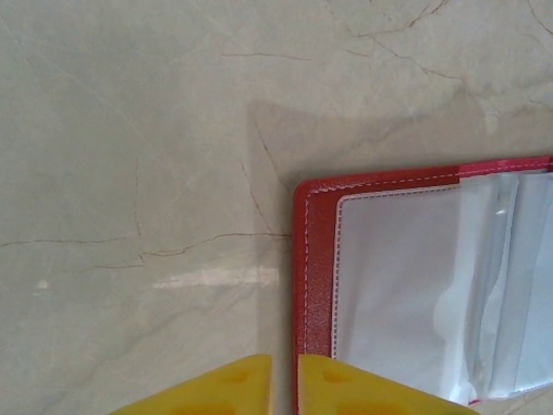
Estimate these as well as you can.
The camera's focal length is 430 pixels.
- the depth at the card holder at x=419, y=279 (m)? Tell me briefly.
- The camera is 0.143 m from the card holder at x=419, y=279.
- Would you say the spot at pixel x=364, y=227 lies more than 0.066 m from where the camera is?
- Yes
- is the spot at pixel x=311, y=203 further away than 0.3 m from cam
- No
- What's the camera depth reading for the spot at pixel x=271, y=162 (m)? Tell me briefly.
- It's 0.121 m away.
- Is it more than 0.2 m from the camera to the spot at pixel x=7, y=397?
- No
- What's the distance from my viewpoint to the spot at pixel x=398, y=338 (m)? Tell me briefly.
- Approximately 0.147 m.
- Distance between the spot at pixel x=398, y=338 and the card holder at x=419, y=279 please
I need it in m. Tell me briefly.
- Somewhere around 0.022 m.
